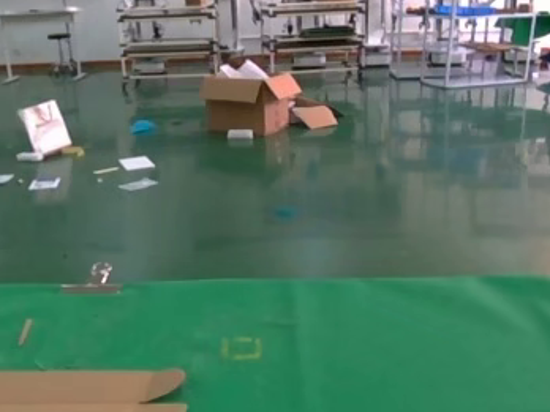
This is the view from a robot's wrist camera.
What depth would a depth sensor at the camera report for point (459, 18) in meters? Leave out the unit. 6.12
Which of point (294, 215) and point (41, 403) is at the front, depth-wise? point (41, 403)
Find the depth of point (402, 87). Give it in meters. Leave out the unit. 6.25
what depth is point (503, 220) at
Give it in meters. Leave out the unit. 3.29
